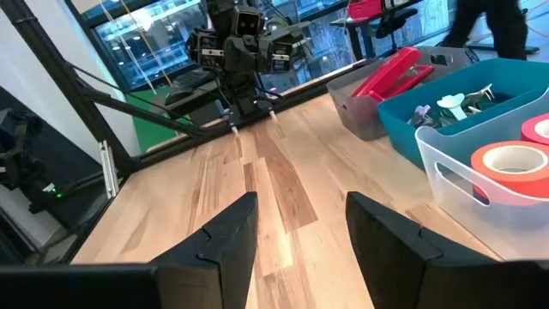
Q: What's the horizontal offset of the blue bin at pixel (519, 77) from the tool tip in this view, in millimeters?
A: 306 millimeters right
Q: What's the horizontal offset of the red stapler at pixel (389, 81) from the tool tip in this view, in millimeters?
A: 181 millimeters right
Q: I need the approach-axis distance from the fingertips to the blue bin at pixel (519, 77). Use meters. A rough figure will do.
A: 0.28 meters
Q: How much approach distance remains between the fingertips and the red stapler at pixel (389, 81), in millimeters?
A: 401 millimeters
